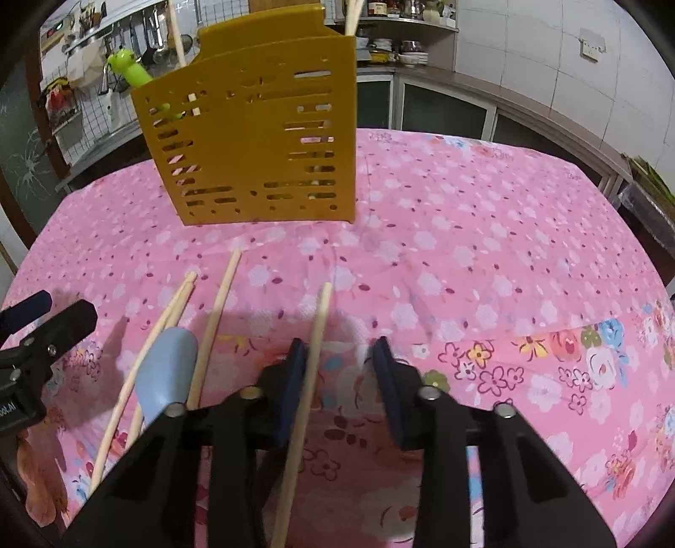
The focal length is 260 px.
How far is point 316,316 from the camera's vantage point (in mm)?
138

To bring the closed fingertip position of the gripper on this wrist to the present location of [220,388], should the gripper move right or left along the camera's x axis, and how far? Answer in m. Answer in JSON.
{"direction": "left", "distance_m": 0.060}

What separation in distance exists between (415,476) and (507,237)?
7.03 inches

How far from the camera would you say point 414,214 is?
18.9cm

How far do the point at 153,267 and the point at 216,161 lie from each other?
9.4 cm

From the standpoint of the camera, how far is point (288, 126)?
0.438ft

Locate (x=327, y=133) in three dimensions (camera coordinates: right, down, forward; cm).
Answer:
(-0.6, -8.5, 13.8)

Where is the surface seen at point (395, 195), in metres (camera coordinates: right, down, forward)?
(0.048, -0.068, 0.205)

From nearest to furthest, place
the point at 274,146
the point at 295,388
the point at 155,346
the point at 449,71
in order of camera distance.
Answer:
the point at 295,388
the point at 155,346
the point at 274,146
the point at 449,71

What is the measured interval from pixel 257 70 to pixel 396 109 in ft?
4.095

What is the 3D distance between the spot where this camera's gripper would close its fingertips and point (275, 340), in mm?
34

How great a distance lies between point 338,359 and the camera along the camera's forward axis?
0.123 m

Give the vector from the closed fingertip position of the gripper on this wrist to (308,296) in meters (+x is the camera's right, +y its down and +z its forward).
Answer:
(-0.018, -0.025, 0.017)

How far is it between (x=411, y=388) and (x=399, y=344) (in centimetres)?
4.6

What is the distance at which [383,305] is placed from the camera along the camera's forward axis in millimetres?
141

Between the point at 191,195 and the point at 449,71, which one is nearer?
the point at 191,195

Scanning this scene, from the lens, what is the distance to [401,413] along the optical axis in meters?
0.070

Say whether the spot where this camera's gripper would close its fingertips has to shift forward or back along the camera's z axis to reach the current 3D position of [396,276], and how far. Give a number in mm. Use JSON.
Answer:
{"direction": "forward", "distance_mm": 23}

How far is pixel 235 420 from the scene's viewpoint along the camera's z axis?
62 millimetres

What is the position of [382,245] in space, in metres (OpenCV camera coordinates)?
(0.029, -0.021, 0.169)

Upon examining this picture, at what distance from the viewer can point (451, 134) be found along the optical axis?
3.038 ft

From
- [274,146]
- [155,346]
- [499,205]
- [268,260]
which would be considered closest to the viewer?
[155,346]

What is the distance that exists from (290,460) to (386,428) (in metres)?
0.045

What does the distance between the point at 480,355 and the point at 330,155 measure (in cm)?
14.6

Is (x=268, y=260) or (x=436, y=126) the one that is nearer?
(x=268, y=260)

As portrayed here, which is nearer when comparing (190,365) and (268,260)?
(190,365)

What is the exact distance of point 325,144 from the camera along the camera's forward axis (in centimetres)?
14.4
